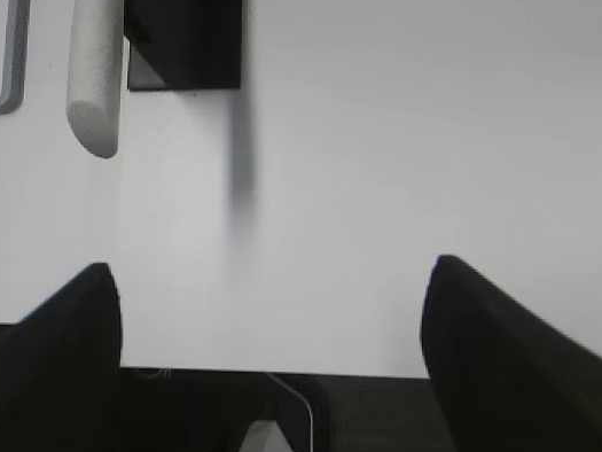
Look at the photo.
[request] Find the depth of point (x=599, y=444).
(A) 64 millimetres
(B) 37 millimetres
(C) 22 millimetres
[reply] (A) 64 millimetres
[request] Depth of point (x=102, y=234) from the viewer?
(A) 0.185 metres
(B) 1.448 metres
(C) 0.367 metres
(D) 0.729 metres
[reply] (C) 0.367 metres
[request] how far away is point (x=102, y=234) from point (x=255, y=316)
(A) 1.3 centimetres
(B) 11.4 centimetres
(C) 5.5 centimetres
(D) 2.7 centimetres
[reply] (B) 11.4 centimetres
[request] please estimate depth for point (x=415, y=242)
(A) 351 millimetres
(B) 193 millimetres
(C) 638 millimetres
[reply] (A) 351 millimetres
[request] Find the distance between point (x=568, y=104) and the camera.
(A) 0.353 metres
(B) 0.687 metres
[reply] (A) 0.353 metres
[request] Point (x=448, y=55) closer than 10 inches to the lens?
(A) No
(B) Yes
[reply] (A) No
